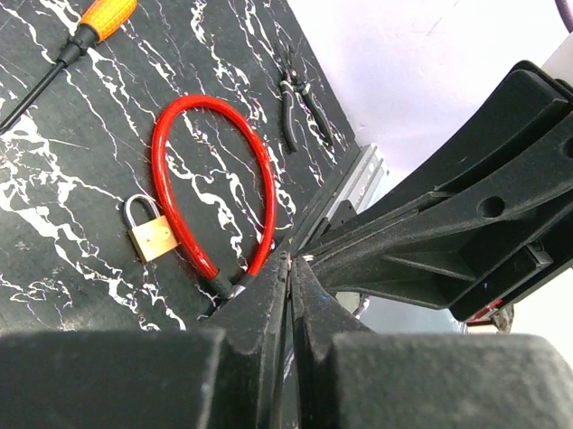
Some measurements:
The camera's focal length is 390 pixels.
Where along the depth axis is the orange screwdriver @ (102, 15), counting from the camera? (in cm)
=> 33.4 cm
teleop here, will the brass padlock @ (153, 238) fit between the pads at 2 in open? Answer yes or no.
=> yes
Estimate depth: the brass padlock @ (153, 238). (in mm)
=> 341 mm
